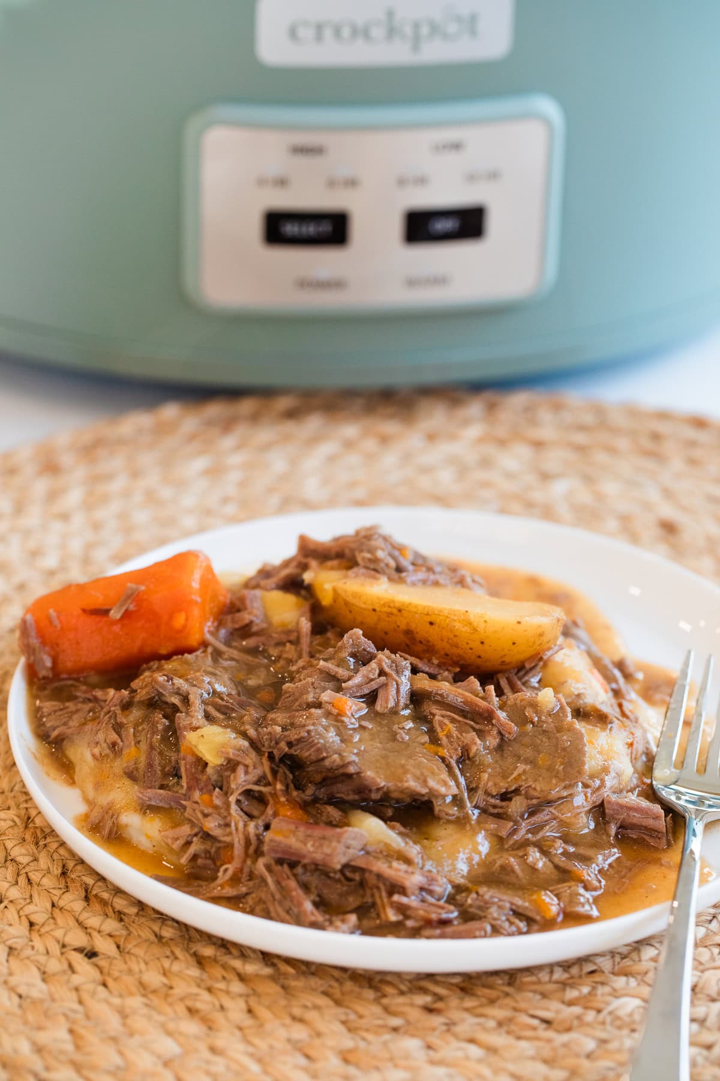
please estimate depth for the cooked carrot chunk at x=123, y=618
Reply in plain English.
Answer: Measured from the camera, the cooked carrot chunk at x=123, y=618 is 52.6 centimetres away.
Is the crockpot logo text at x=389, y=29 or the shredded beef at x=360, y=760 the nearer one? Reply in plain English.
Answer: From the camera's viewpoint, the closer of the crockpot logo text at x=389, y=29 and the shredded beef at x=360, y=760 is the shredded beef.
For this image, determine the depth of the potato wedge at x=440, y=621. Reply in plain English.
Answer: The potato wedge at x=440, y=621 sits 50.5 centimetres from the camera.
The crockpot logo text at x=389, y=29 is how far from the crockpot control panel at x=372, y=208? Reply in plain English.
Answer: The distance from the crockpot control panel at x=372, y=208 to the crockpot logo text at x=389, y=29 is 6.8 centimetres.
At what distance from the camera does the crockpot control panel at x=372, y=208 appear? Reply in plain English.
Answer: Seen from the camera, the crockpot control panel at x=372, y=208 lies at a depth of 66.8 centimetres.
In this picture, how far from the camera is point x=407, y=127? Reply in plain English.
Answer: The distance between the lens and point x=407, y=127 is 65.0 centimetres.
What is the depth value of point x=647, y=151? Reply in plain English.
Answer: The range from the camera to point x=647, y=151 is 67.8 centimetres.
